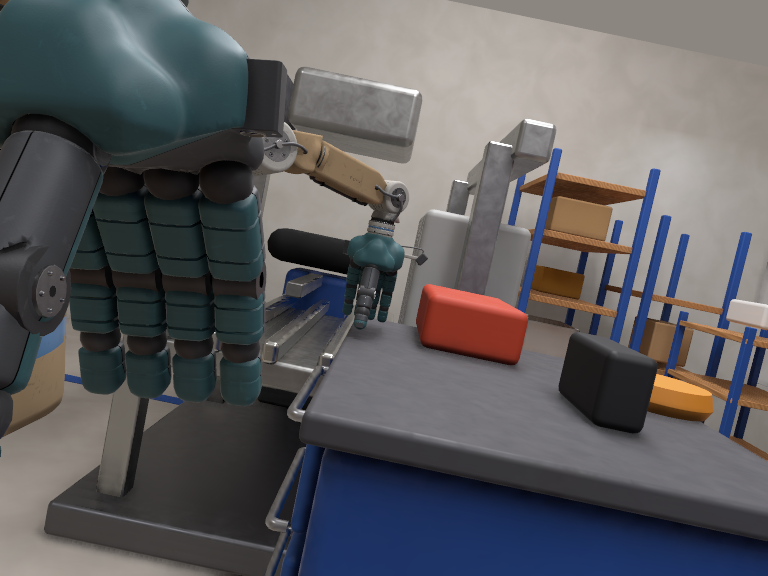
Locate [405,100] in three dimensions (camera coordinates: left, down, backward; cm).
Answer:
(-9.0, -78.3, -257.0)

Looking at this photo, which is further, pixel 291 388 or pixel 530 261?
pixel 530 261

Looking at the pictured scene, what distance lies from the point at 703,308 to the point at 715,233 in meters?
1.59

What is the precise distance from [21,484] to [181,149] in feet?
8.49

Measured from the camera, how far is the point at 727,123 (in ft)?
16.44

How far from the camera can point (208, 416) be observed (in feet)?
10.49

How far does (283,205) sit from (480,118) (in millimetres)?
1776

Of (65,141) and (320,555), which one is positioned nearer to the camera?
(65,141)

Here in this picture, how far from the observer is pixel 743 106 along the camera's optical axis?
5.00 metres

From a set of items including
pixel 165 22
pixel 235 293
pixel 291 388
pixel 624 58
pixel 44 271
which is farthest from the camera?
pixel 624 58

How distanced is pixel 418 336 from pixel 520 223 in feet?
12.54

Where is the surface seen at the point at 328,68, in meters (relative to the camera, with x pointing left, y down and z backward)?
(0.455, -1.798, -5.044)

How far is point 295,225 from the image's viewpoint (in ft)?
16.88

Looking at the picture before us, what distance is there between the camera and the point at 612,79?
5005 mm

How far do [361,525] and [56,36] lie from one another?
2.146 ft

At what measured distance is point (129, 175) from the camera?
308mm

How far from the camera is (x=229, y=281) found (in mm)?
342

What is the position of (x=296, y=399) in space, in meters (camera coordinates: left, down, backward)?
(0.152, 0.194, -1.069)

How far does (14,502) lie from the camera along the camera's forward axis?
2.23 meters

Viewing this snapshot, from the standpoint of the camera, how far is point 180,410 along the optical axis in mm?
3198

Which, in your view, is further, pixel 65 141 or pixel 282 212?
pixel 282 212

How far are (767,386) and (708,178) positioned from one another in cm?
171.1

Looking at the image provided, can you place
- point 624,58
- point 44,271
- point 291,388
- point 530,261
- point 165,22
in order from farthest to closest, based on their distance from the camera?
point 624,58 > point 530,261 > point 291,388 > point 165,22 > point 44,271
